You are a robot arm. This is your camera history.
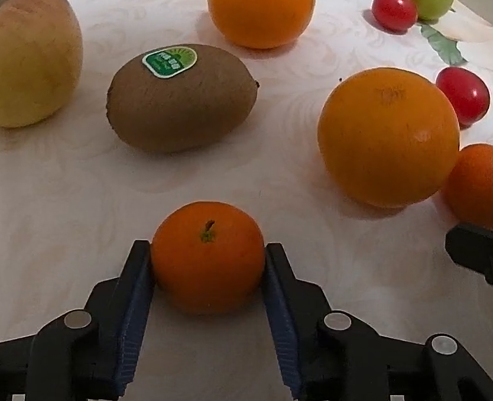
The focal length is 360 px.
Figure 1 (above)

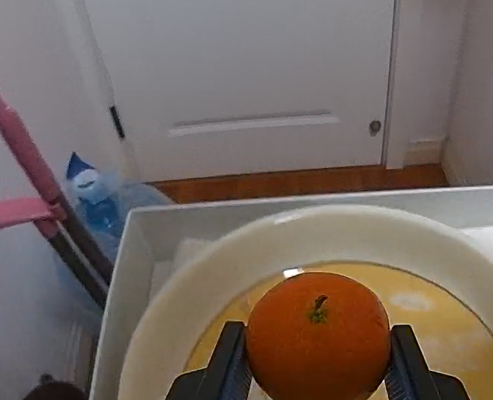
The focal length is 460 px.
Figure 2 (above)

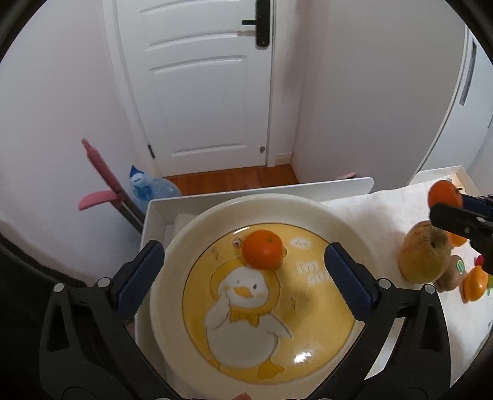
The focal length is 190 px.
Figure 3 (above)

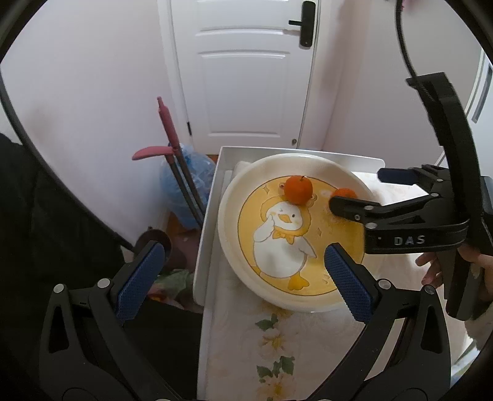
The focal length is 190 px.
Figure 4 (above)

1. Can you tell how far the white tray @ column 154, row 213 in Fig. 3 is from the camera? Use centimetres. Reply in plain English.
18 cm.
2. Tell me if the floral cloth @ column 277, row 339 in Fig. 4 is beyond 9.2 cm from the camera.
Yes
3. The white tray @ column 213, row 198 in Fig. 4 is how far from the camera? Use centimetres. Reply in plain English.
Estimated at 20 cm.
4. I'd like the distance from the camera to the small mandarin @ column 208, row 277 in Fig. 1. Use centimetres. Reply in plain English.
Its depth is about 10 cm.
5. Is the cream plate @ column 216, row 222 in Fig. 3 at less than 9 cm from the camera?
No
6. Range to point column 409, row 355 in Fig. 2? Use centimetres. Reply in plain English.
I'd say 9 cm.
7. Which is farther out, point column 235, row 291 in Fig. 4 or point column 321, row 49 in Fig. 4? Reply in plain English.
Point column 321, row 49 in Fig. 4 is further.
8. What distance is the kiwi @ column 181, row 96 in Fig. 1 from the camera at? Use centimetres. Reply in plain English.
Approximately 13 cm.
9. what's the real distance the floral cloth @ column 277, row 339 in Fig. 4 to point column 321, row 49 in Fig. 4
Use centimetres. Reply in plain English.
About 113 cm apart.
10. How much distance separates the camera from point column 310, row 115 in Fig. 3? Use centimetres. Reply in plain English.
I'd estimate 91 cm.
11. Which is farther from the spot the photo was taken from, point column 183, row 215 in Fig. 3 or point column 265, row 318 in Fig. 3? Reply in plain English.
Point column 183, row 215 in Fig. 3 is the farther one.
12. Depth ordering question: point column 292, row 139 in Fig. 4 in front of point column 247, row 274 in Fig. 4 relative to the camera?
No
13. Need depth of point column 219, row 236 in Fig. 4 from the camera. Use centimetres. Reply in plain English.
Looks like 17 cm.
